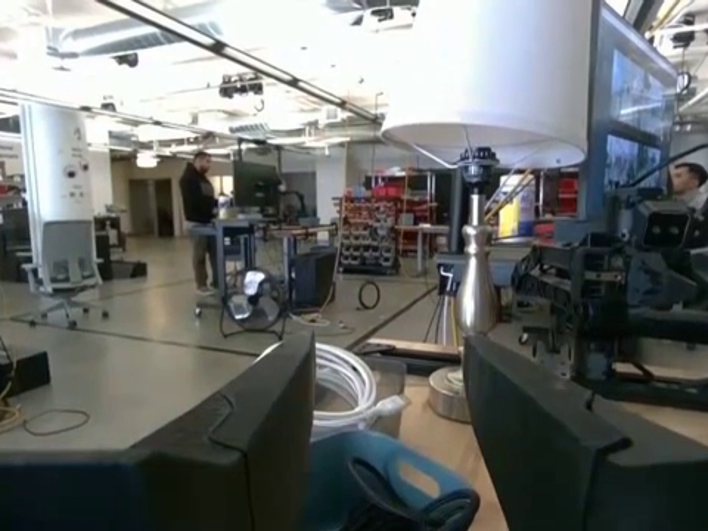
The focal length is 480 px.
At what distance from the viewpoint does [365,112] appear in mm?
5713

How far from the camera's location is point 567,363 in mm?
693

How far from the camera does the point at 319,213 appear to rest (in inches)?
226.92

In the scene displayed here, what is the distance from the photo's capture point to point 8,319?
440.0 centimetres

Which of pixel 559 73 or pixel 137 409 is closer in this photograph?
pixel 559 73

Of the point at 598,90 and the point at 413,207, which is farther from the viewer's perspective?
the point at 413,207

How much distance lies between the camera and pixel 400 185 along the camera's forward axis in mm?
5487

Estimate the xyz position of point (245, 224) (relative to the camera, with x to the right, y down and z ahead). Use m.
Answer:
(-1.037, -0.385, 4.550)

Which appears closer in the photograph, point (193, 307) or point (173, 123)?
point (193, 307)

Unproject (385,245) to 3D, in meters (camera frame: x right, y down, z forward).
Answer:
(0.350, -0.220, 5.364)

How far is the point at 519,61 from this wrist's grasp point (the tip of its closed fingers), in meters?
0.56

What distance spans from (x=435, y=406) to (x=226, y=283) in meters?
4.00

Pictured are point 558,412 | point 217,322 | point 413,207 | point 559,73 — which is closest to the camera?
point 558,412

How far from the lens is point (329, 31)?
4.79 meters

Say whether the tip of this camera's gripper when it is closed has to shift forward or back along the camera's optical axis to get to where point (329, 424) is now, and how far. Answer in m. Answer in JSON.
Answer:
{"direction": "forward", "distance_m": 0.310}

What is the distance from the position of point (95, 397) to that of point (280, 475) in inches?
127.99

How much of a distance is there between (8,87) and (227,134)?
7.767ft

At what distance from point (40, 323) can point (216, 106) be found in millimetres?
3121

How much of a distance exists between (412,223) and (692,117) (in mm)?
3178

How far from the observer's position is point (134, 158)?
603.6cm

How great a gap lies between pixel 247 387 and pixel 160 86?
633.1 centimetres

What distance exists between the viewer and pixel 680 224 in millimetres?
502

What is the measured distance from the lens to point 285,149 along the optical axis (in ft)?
19.11

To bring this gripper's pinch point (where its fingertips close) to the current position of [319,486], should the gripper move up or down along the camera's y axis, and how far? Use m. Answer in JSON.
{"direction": "down", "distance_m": 0.156}

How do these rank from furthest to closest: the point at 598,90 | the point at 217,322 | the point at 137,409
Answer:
the point at 217,322 > the point at 137,409 > the point at 598,90

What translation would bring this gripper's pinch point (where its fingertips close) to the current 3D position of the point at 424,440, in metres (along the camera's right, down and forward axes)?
(0.071, 0.178, 0.431)

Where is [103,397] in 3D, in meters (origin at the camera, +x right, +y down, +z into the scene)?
(-1.508, 0.796, 2.825)
